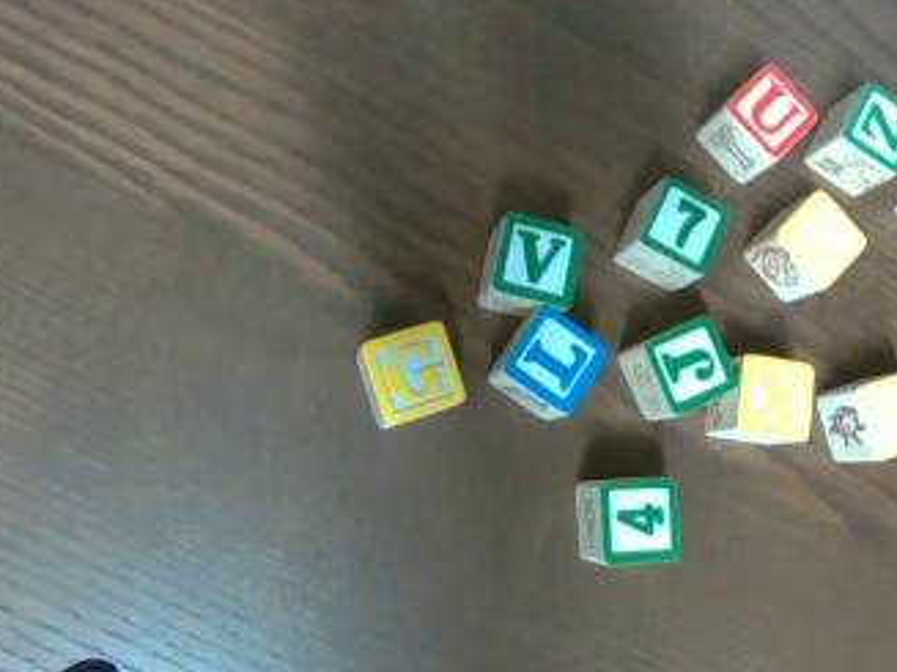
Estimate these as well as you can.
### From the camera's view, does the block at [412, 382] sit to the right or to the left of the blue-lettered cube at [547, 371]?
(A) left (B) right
A

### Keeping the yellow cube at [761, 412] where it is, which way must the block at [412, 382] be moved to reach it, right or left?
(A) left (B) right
B

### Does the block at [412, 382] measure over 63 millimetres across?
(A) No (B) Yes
A

